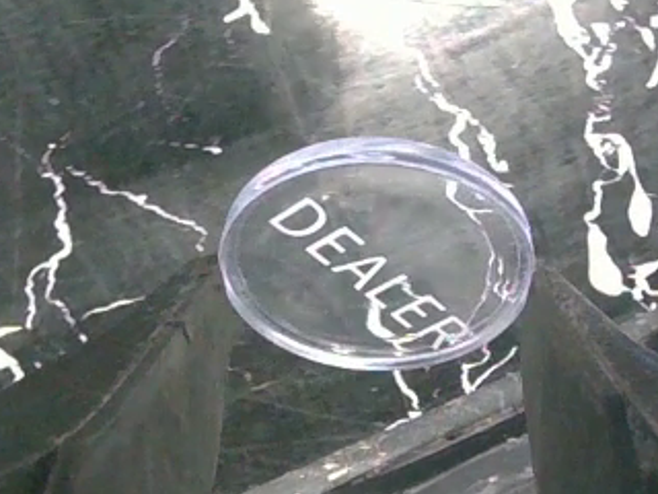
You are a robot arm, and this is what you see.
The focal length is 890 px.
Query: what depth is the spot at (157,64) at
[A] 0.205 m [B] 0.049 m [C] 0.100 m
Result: A
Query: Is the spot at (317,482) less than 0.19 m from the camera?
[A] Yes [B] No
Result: B
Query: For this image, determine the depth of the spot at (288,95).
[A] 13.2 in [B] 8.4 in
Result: B
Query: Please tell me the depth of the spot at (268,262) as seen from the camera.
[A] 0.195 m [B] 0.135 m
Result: B
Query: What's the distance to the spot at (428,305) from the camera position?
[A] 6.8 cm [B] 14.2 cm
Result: B
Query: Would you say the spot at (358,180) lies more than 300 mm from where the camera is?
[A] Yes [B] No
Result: B
